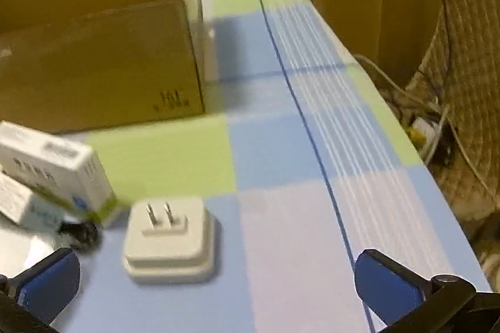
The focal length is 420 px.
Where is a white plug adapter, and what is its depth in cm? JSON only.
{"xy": [169, 243], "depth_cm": 28.4}
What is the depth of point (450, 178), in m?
0.739
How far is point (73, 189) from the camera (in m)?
0.312
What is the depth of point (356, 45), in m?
0.991
